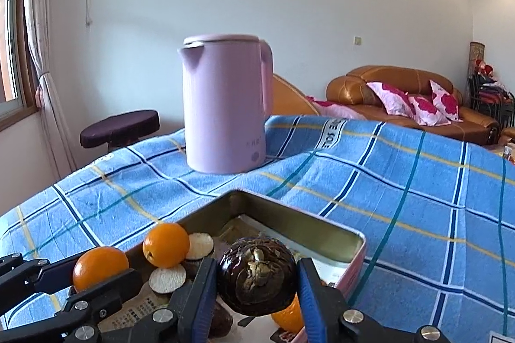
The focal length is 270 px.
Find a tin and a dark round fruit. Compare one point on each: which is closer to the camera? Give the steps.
Tin: at (339, 234), depth: about 21.6 cm
Dark round fruit: at (257, 275), depth: about 10.3 cm
Comparison: 10.3 < 21.6
Closer: dark round fruit
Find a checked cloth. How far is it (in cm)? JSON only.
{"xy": [447, 227], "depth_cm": 25.8}
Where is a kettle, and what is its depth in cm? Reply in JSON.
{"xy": [226, 106], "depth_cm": 36.5}
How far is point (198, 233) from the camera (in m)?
0.258
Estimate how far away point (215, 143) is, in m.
0.392
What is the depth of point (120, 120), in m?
1.721
